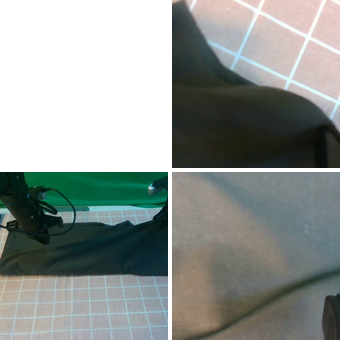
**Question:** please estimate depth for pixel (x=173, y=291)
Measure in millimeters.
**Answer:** 174

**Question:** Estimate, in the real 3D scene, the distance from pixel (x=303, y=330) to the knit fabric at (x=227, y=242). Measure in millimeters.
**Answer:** 107

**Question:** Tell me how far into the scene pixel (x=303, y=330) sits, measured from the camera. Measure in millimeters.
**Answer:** 194

